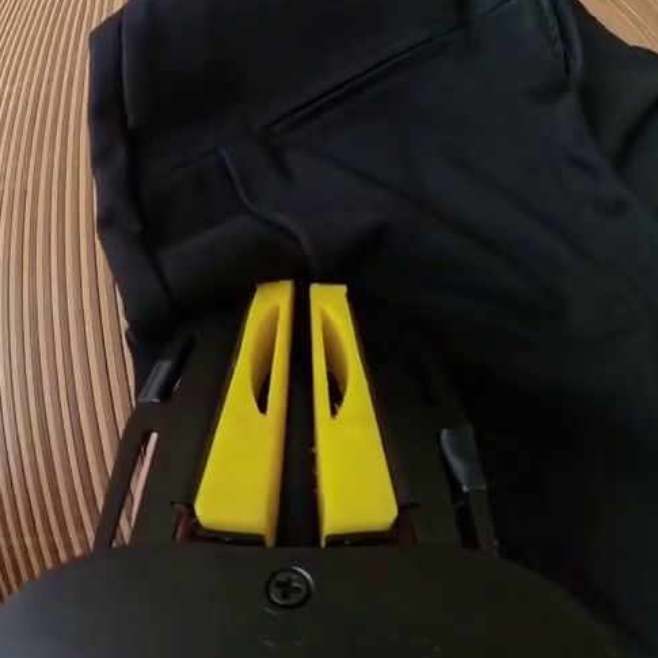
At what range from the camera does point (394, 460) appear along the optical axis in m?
0.07

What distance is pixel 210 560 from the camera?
0.166ft

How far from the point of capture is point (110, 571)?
0.05 meters

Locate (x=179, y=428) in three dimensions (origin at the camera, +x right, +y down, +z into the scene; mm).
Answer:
(-31, 21, 77)

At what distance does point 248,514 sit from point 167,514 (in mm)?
15

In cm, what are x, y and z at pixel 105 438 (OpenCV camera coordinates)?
(-9.1, 4.7, 13.9)

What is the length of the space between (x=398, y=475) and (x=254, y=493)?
28 millimetres

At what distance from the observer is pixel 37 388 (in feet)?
0.46

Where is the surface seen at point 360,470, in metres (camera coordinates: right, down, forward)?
(0.006, 0.028, 0.073)

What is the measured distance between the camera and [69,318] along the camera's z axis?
5.83 inches

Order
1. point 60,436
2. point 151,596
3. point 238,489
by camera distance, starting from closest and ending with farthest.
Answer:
point 151,596, point 238,489, point 60,436

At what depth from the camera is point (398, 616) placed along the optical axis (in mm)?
46

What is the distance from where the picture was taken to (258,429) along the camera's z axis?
0.08 meters

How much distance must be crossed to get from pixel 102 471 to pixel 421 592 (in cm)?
13.8

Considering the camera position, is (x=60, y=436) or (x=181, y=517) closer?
(x=181, y=517)

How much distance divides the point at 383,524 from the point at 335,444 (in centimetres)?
1.9

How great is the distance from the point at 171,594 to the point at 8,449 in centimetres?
15.1

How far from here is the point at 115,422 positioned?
0.14m

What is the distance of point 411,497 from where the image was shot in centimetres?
6.9

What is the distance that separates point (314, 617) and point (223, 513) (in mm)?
26

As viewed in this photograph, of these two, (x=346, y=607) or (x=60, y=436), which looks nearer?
(x=346, y=607)

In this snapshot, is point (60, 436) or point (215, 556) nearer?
point (215, 556)

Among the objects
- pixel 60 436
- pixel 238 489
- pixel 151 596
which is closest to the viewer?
pixel 151 596
